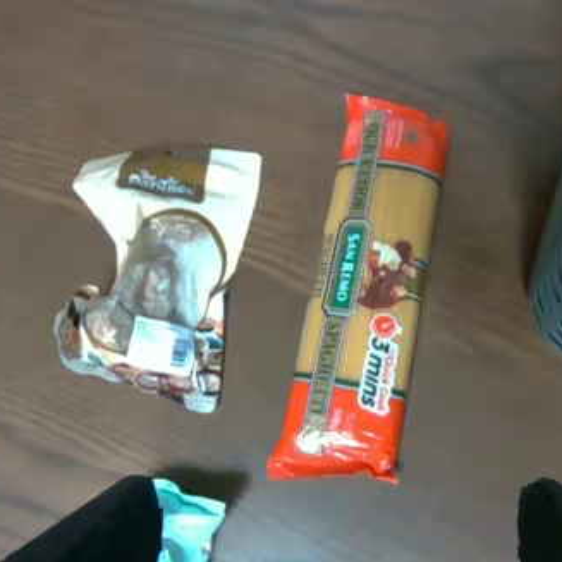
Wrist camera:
When shrinking the frame from the left edge only, which survives the crop longest, the spaghetti packet at (348,392) or the teal packet at (191,513)?
Answer:
the spaghetti packet
If detections are sorted by top-left-origin y in descending order, which comes first, the teal packet at (191,513) or the spaghetti packet at (348,392)?
Answer:
the teal packet
Suppose the image is rotated so its left edge becomes the top edge. Would the spaghetti packet at (348,392) be below or above the teal packet at (191,513)?
Answer:
below
Reading the image from its top edge downward, does the teal packet at (191,513) come after the spaghetti packet at (348,392)?
Answer:
yes
